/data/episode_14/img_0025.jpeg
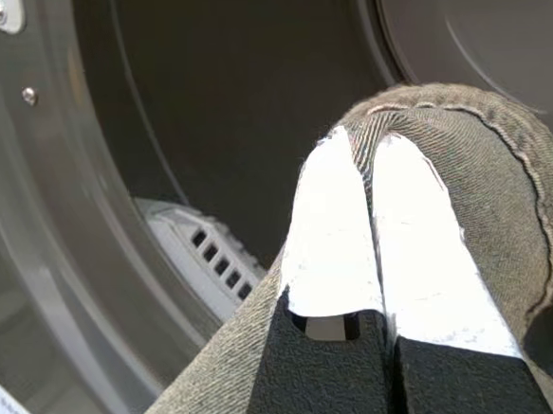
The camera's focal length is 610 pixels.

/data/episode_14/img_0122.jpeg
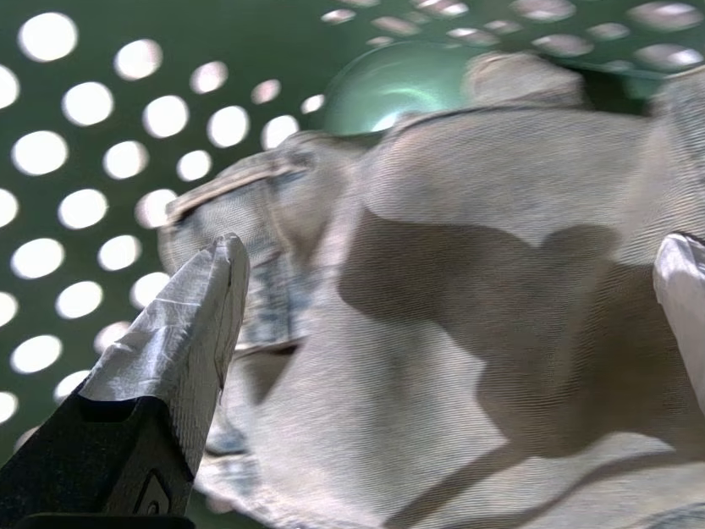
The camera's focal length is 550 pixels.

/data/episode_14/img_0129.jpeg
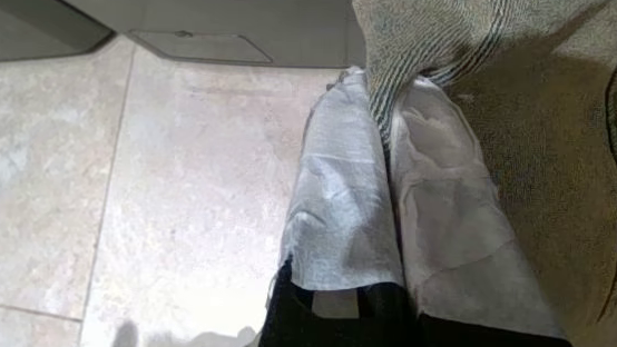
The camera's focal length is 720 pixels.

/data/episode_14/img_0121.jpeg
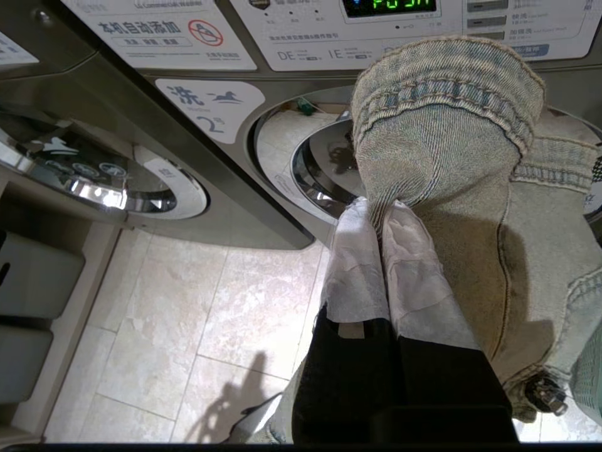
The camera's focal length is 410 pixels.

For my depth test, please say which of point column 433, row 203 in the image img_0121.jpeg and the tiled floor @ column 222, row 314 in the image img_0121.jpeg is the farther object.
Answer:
The tiled floor @ column 222, row 314 in the image img_0121.jpeg
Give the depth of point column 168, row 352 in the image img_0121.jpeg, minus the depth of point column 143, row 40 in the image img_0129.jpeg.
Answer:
16.7 in
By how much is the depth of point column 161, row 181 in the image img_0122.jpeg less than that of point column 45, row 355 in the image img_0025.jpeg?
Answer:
6.8 in
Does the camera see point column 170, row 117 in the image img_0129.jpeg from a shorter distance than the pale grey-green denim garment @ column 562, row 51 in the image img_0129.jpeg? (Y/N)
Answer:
N
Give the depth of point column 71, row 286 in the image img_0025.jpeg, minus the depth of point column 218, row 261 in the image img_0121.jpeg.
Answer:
-39.7 in
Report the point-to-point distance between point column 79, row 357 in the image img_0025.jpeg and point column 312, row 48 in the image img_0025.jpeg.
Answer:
20.3 in
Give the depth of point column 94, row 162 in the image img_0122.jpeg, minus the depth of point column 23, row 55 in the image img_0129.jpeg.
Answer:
-34.1 in
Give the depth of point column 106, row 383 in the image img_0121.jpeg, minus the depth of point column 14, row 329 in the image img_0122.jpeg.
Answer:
47.0 in
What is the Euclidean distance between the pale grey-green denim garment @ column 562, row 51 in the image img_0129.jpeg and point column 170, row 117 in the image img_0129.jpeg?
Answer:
36.4 in
